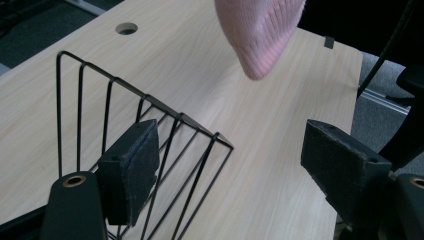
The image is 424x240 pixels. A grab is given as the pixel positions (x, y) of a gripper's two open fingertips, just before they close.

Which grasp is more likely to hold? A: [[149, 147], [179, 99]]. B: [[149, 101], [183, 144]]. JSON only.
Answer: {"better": "A", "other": "slips"}

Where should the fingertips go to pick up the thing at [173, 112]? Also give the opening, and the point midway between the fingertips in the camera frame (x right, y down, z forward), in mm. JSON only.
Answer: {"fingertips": [[130, 122], [146, 102]], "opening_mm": 24, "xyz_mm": [-66, -7, 196]}

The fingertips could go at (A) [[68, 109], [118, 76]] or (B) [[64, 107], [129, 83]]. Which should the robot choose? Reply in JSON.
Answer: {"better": "A", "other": "blocked"}

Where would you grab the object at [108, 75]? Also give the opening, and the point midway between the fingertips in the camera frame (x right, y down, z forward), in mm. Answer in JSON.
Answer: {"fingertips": [[76, 90], [92, 105]], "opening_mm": 26, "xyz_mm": [-118, -21, 198]}

